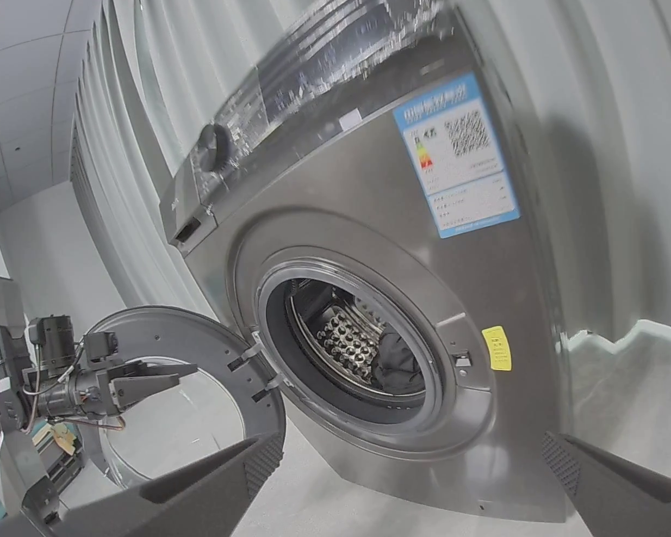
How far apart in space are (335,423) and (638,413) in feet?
2.350

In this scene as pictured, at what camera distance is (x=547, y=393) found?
0.217 meters

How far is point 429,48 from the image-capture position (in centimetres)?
16.5

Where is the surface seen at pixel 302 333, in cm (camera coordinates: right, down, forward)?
(-6.9, 12.8, 56.0)

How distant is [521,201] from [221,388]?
1.809 ft

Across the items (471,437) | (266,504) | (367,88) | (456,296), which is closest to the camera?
(367,88)

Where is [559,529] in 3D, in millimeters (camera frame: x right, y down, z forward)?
(390, 498, 282)

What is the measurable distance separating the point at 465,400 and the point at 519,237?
0.221 metres

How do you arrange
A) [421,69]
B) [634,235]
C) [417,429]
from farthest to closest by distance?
[634,235] > [417,429] > [421,69]

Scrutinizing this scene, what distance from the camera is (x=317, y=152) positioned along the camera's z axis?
0.854 ft

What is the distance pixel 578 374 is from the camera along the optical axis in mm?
572

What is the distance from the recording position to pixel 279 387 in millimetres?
570

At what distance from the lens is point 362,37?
18.4 centimetres

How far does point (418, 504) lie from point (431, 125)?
76.3 centimetres

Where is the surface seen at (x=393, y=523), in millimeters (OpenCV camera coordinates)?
(105, 606, 505)

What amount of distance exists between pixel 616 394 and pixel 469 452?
1.724 feet

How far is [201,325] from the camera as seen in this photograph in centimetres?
50.1

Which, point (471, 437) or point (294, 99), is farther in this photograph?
point (471, 437)

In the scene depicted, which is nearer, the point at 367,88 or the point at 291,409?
the point at 367,88

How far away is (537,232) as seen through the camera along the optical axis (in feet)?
0.591

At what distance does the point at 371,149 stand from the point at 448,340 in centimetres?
20.5

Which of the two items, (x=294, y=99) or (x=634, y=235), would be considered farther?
(x=634, y=235)

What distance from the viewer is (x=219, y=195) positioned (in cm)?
38.2
